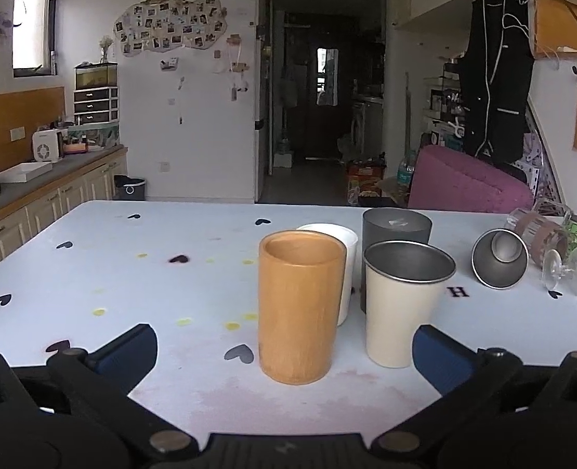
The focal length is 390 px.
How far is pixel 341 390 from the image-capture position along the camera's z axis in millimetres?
295

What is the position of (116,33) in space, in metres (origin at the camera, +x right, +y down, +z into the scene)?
(-1.283, -1.506, 2.414)

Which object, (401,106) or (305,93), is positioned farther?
(305,93)

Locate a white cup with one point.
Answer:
(349,260)

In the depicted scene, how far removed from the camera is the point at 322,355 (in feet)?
0.971

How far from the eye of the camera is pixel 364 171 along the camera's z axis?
288.7 cm

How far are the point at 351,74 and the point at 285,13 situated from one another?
3.548 feet

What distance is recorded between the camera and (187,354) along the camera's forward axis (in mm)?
330

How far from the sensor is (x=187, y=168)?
2.816 meters

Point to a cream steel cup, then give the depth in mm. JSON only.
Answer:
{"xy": [405, 308], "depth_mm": 286}

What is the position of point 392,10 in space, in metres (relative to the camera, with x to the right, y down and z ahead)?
(0.733, -1.573, 2.326)

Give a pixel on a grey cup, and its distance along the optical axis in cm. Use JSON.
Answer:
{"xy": [394, 233], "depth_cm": 34.6}

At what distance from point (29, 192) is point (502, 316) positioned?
195.4cm

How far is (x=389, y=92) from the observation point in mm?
2612

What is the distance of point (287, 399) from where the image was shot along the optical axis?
0.938ft

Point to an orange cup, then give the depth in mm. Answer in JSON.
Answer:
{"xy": [298, 306], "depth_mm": 271}

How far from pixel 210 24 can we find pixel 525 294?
8.769 feet

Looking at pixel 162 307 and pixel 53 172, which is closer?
pixel 162 307

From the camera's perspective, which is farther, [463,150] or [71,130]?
[71,130]

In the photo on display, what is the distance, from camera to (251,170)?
282.8 cm

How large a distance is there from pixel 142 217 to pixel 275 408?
0.486 m
